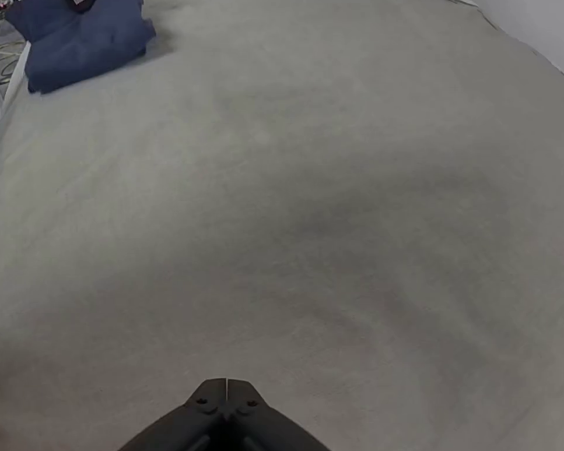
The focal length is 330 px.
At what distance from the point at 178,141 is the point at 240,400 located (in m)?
0.200

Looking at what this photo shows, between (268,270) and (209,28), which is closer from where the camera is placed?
(268,270)

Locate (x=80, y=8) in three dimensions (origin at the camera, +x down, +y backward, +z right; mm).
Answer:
(-292, -317, -249)

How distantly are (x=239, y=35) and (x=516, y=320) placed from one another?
1.327 feet

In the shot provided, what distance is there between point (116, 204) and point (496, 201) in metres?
0.282

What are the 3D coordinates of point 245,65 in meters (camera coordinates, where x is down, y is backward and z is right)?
(-0.166, -0.317, -0.033)

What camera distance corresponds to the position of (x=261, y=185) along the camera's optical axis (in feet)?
0.707

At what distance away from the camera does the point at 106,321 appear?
0.490 ft

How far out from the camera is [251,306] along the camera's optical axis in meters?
0.165

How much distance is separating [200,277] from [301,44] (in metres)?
0.320

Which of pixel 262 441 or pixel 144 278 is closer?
pixel 262 441

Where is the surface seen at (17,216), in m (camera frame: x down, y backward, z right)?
(-0.008, -0.182, -0.185)

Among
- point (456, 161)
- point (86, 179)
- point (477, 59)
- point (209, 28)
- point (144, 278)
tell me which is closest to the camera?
point (144, 278)

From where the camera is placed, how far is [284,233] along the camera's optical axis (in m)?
0.194

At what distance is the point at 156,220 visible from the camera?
7.51 inches

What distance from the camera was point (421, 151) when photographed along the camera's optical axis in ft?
0.839

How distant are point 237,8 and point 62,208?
1.393 ft

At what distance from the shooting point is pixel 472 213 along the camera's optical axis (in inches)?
8.72

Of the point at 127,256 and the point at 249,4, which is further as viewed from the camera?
the point at 249,4

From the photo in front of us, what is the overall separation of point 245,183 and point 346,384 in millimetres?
136

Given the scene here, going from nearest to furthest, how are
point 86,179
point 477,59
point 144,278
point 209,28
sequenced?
point 144,278 < point 86,179 < point 209,28 < point 477,59

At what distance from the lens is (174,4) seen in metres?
0.461

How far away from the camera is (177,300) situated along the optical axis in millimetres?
162
